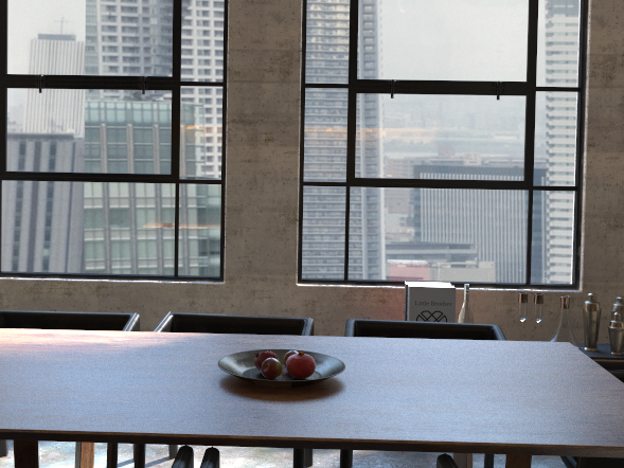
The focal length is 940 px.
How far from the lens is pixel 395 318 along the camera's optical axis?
6032 mm

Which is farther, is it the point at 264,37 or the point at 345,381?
the point at 264,37

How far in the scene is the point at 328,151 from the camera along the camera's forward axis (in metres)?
5.98

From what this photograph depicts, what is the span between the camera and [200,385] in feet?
10.2

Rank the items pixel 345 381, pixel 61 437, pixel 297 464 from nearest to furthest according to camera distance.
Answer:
pixel 61 437
pixel 345 381
pixel 297 464

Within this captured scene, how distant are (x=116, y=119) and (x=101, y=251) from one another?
2.82ft

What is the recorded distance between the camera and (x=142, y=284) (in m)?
5.97

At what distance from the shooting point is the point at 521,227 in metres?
6.06

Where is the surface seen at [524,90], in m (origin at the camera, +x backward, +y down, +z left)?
(-5.96, -0.91, -1.34)

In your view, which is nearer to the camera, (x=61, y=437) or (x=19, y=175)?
(x=61, y=437)

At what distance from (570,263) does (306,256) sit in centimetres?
167

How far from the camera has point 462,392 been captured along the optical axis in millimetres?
3148

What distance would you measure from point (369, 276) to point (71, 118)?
2.16 metres

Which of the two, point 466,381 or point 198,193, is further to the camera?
point 198,193

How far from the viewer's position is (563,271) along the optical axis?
6.10m

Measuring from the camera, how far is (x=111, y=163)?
5.95 meters

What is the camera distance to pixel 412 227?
238 inches

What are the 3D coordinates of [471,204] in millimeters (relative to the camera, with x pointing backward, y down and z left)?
(-6038, -189, -1011)

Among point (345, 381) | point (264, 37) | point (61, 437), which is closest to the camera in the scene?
point (61, 437)

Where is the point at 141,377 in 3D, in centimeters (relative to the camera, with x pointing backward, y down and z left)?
(-319, 49, 58)

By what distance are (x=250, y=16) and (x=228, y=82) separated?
434 millimetres

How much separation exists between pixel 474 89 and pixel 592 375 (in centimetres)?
289

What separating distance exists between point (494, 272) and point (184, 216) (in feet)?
6.57
